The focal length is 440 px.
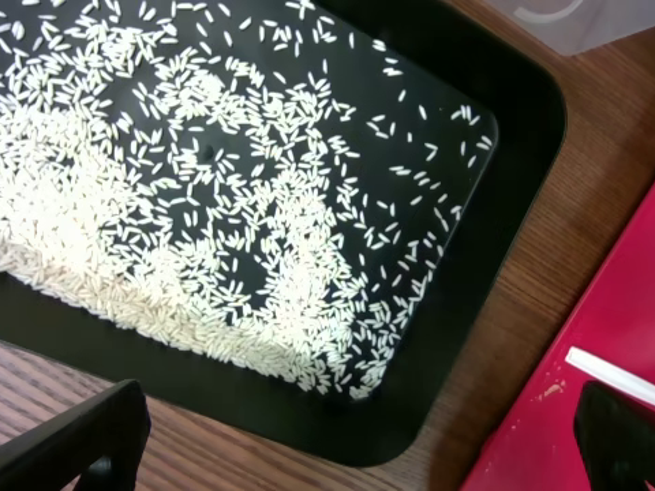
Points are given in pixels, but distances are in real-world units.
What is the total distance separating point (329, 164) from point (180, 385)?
4.56 inches

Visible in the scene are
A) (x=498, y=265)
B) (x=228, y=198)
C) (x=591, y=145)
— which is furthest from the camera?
(x=591, y=145)

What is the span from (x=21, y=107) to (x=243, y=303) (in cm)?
12.2

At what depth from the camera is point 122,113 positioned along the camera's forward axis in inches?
7.71

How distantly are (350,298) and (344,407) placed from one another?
56mm

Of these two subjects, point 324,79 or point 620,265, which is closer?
point 324,79

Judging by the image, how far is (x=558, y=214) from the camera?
227 mm

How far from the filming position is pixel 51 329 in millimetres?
186

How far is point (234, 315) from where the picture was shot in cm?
21.1

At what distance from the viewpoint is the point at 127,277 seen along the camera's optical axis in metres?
0.204

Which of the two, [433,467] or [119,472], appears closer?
[119,472]

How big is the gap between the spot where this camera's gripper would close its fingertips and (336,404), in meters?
0.134

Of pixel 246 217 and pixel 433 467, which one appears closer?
pixel 246 217

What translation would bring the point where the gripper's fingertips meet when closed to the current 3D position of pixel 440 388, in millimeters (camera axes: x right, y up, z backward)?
(41, -27, -90)

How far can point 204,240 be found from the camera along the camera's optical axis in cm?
20.5

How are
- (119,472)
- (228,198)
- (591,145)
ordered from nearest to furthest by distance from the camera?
1. (119,472)
2. (228,198)
3. (591,145)

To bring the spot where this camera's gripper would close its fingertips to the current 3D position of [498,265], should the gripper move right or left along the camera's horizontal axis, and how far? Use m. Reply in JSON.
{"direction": "right", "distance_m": 0.066}

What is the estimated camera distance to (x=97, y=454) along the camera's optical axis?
0.081 meters

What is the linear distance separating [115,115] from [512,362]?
0.229 metres

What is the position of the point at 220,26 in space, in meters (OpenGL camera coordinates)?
(-0.046, 0.095, -0.196)

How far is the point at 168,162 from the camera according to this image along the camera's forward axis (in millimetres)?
200

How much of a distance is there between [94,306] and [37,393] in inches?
1.98

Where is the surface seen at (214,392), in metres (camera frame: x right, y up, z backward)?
(-0.048, -0.063, -0.195)

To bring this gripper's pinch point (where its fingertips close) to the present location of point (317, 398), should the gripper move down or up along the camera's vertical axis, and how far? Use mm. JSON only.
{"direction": "down", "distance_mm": 42}

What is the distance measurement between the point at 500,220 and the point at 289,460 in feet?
0.520

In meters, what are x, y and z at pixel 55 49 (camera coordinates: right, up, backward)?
(-0.111, 0.081, -0.191)

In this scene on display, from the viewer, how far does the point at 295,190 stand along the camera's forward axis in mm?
207
